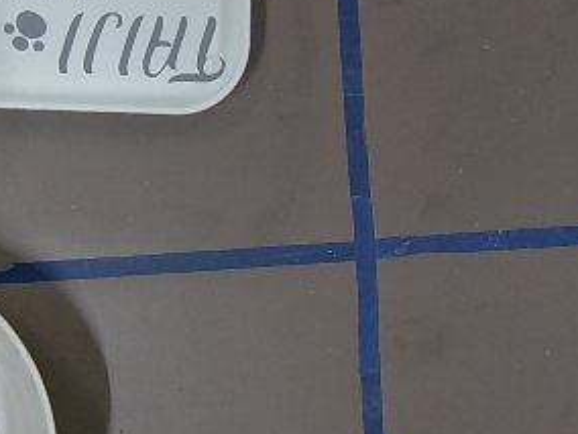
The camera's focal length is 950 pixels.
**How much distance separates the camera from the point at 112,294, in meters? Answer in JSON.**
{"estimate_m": 0.471}

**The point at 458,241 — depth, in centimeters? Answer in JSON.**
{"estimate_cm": 46.7}

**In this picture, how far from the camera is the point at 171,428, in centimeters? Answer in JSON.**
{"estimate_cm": 47.8}

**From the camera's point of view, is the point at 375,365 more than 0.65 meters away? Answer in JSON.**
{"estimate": false}

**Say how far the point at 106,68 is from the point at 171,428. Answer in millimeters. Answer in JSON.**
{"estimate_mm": 182}

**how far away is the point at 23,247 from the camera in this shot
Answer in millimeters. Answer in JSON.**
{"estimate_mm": 469}

